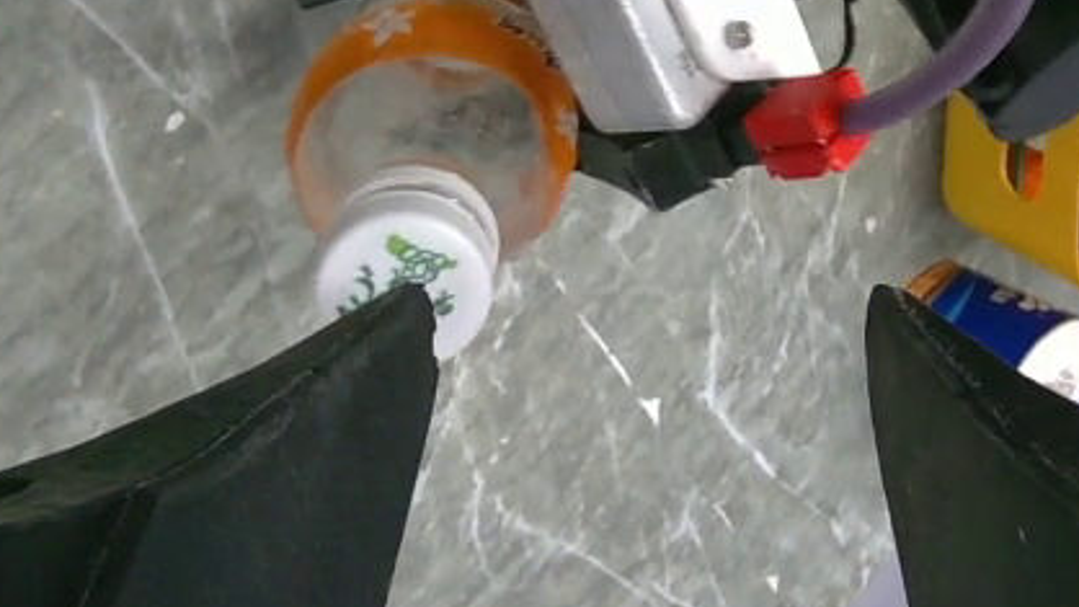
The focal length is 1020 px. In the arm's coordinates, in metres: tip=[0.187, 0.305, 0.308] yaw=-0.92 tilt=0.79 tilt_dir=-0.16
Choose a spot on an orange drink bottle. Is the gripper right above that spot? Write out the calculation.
Orange drink bottle: pixel (419, 127)
Where the gripper would land: (491, 206)
Error right in the image ~ -0.003 m
Error up in the image ~ 0.009 m
Image right, in the arm's axes = (cos(yaw), sin(yaw)) = (cos(-0.92), sin(-0.92)) = (0.606, -0.796)
Image up, in the arm's axes = (-sin(yaw), cos(yaw)) = (0.796, 0.606)
Move = error right * image right + error up * image up = -0.003 * (0.606, -0.796) + 0.009 * (0.796, 0.606) = (0.005, 0.008) m
Target = tip + move = (0.187, 0.305) + (0.005, 0.008) = (0.192, 0.313) m
Distance to move = sqrt(0.005**2 + 0.008**2) = 0.009 m
Lined up (within 0.02 m)? 0.009 < 0.02, so yes
